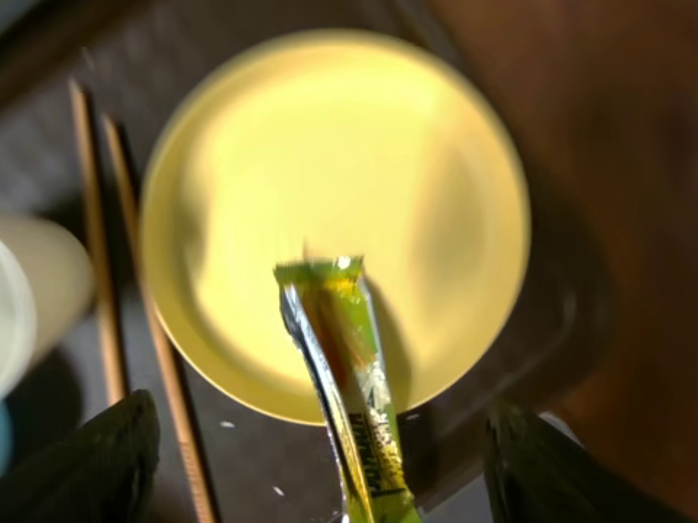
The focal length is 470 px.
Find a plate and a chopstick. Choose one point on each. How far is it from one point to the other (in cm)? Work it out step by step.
Plate: at (336, 153), depth ≈ 23.9 cm
Chopstick: at (178, 401), depth ≈ 24.8 cm
Offset across the image ≈ 15.3 cm
Depth offset = 24.8 - 23.9 = 0.9 cm
Total distance = √(offset across the image² + depth offset²) = √(15.3² + 0.9²) = 15.3 cm
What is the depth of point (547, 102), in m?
0.25
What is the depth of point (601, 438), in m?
0.27
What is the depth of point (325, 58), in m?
0.22
